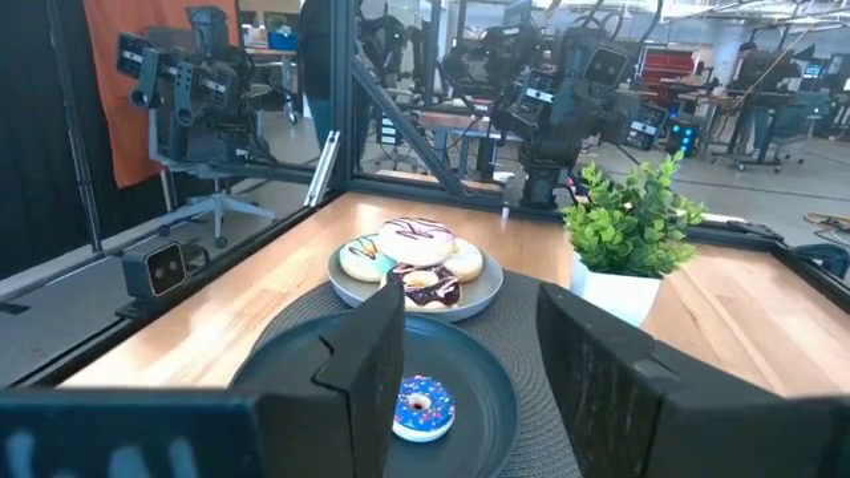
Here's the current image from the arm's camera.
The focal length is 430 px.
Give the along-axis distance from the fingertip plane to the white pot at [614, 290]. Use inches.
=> The forward offset of the white pot at [614, 290] from the gripper's fingertips along the tool axis is 10.3 in.
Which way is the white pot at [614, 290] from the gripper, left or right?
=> Compared with the jaws, the white pot at [614, 290] is off to the right.
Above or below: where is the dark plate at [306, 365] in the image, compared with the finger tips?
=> The dark plate at [306, 365] appears below the finger tips in the image.
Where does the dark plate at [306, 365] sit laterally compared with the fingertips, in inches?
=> The arm's lateral step to align the jaws with the dark plate at [306, 365] is 1.1 in to the left.
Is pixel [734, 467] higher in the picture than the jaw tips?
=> No.
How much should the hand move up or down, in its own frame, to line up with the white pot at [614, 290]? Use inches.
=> For the arm to point straight at the white pot at [614, 290], its up/down shift in the gripper's frame is 5.0 in down.
